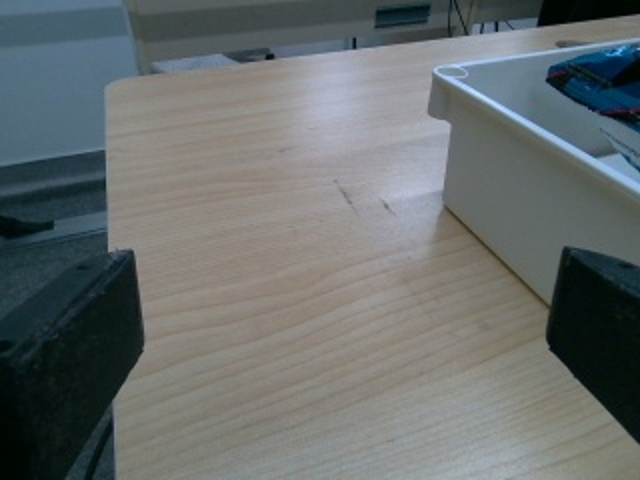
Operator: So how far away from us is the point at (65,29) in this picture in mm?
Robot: Approximately 1103 mm
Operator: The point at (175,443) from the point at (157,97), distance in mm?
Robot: Approximately 349 mm
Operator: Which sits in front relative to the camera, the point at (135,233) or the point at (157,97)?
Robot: The point at (135,233)
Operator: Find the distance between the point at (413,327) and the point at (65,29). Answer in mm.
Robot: Approximately 1293 mm
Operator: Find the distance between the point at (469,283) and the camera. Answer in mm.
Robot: Approximately 233 mm
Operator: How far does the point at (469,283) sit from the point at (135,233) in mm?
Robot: Approximately 194 mm
